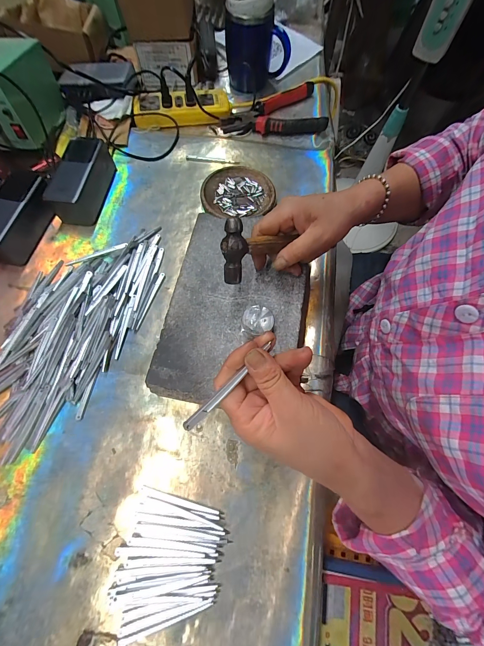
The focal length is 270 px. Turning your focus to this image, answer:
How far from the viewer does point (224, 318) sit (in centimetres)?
31.4

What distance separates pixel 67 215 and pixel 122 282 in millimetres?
148

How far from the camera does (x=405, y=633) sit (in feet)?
1.53

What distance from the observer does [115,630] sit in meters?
0.26

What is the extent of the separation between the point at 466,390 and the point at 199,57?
639 millimetres

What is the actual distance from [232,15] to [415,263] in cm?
53.0

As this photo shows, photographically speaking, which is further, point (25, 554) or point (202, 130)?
point (202, 130)

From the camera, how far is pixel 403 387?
250 millimetres

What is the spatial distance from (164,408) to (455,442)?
0.28 m

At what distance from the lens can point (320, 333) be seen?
36.7 centimetres

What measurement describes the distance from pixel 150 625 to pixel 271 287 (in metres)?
0.36

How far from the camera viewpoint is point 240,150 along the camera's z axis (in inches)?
19.06

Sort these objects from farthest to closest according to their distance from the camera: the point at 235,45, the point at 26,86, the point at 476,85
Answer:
1. the point at 476,85
2. the point at 235,45
3. the point at 26,86

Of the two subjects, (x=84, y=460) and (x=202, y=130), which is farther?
(x=202, y=130)

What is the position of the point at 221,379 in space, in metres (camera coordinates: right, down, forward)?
(-0.016, 0.044, 0.215)

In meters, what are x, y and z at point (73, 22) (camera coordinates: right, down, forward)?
(-0.328, -0.584, 0.532)

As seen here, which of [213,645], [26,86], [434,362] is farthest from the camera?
[26,86]

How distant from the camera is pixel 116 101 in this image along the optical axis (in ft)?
1.61

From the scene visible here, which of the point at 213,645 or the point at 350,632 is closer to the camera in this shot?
the point at 213,645

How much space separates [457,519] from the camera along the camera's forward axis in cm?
22.4

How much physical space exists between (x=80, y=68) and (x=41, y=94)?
9.5cm

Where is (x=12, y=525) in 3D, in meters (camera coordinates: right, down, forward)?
(-0.241, 0.213, 0.288)

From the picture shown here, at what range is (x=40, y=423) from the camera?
319mm
